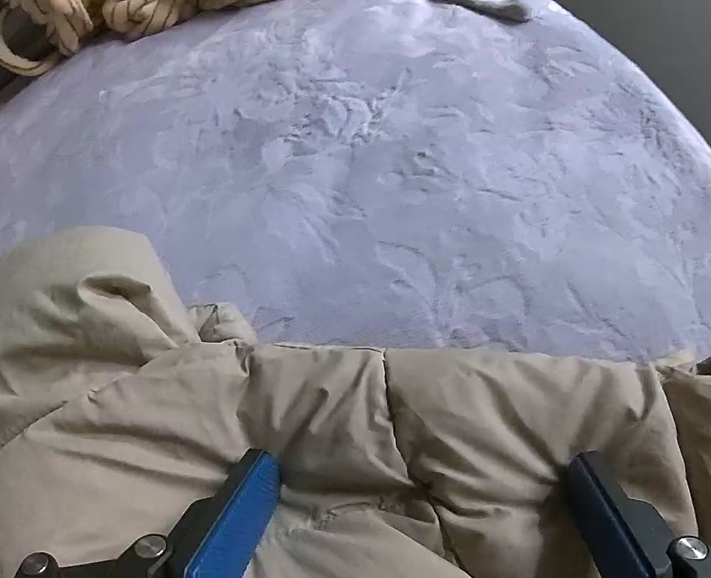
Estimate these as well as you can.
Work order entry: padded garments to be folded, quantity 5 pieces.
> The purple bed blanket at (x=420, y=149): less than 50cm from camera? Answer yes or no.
yes
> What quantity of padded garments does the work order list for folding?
The work order lists 5 pieces.
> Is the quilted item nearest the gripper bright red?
No, it is not.
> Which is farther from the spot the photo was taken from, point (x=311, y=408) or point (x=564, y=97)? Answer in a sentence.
I think point (x=564, y=97).
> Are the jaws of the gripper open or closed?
They are open.
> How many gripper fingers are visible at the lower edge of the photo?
Two gripper fingers are visible.
